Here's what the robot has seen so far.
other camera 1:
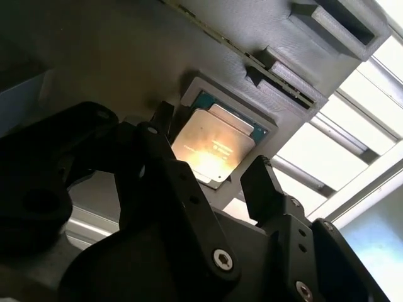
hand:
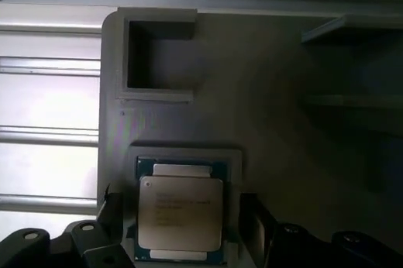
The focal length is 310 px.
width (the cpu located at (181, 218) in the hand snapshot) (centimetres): 4.2
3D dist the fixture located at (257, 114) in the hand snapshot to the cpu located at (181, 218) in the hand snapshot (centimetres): 6.7
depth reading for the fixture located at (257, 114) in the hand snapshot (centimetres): 16.4
